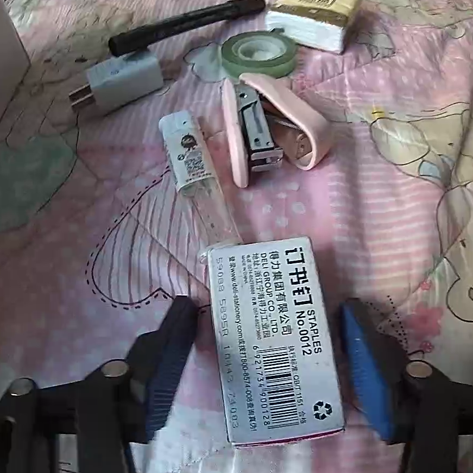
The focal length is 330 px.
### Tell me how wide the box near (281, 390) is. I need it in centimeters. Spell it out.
four centimetres

